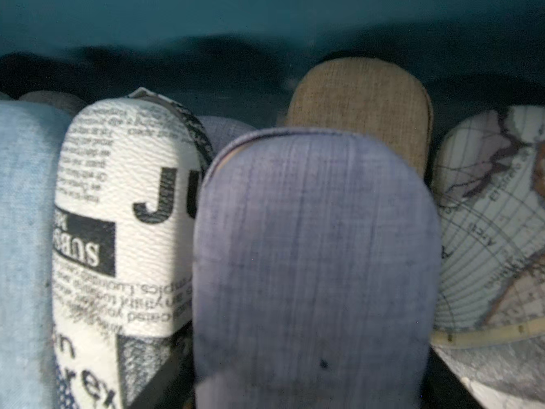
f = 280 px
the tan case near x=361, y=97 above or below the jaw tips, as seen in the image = Above.
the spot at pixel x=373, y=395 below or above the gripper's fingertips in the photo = Below.
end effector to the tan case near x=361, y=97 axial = 5 cm.
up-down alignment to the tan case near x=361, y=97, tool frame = 6 cm up.
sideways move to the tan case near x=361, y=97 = 3 cm right.
